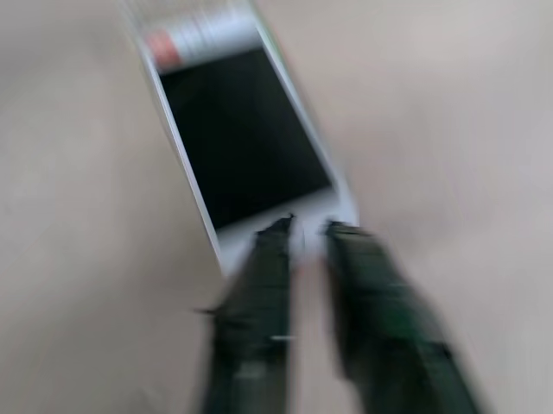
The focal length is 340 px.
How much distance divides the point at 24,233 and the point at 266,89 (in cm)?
12.0

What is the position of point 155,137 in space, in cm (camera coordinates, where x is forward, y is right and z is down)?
(15.0, -5.2, -3.1)

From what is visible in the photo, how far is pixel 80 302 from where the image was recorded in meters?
0.132

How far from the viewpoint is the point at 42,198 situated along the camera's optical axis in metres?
0.142

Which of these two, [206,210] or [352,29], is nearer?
[206,210]

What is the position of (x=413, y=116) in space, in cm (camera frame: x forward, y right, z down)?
(16.3, 6.8, -4.3)

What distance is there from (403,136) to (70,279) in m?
0.157

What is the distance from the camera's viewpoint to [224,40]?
16.3 centimetres

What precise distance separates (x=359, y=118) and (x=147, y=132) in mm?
97

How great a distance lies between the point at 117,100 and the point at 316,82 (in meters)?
0.093

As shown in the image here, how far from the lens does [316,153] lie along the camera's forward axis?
0.494 ft

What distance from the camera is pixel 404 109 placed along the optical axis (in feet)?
0.538

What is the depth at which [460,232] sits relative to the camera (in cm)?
15.0

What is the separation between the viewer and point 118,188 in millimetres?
144

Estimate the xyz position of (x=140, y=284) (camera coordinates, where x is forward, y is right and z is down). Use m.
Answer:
(0.133, -0.052, 0.030)

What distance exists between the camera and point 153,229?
140mm

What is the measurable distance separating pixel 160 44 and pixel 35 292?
0.398 ft

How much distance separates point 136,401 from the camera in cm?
11.7

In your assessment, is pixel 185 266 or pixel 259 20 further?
pixel 259 20
